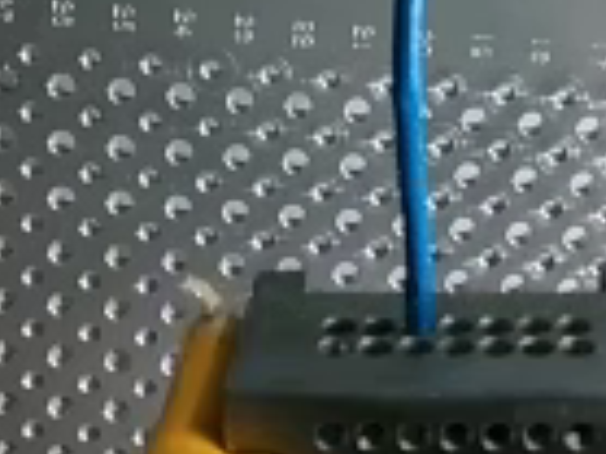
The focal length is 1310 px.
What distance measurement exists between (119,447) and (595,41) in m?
0.228

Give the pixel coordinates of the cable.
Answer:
(407,10)

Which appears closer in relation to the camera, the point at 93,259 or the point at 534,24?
the point at 534,24

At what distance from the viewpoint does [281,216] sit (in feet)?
1.514

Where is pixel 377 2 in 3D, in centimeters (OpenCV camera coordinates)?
(2.4, -7.4, 43.2)

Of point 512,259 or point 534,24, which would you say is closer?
point 534,24

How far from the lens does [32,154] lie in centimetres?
46.2

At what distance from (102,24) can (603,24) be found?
167mm

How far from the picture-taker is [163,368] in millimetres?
485

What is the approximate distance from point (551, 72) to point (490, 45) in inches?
0.89

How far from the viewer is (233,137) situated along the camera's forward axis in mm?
453

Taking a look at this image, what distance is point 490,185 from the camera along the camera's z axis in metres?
0.451

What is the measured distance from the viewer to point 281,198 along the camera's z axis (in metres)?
0.459

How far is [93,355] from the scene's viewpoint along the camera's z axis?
19.09 inches

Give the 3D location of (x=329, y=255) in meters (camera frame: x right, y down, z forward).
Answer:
(0.009, 0.010, 0.465)

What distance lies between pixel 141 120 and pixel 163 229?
4.0 centimetres

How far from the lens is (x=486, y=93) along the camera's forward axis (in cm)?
44.0
